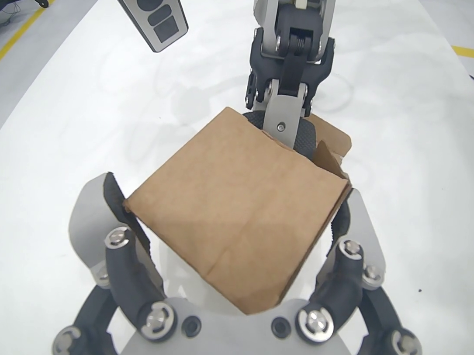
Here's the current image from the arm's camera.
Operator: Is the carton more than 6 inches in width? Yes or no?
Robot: No
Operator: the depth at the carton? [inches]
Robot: 3.7
